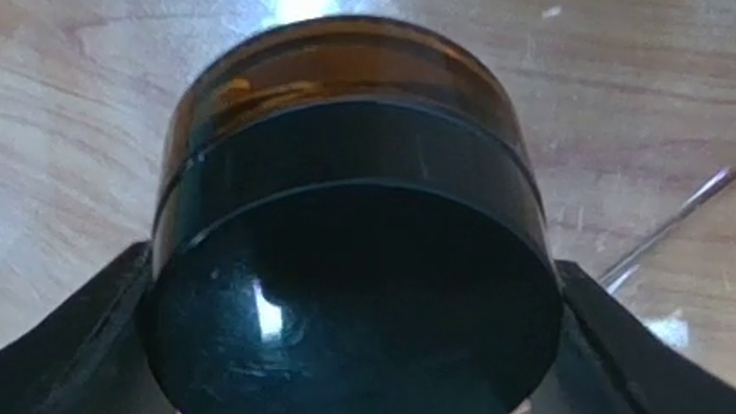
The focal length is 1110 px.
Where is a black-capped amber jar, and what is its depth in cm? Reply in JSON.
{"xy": [347, 115], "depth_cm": 12.0}
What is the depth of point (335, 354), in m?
0.12
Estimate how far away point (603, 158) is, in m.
0.20
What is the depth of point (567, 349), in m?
0.12
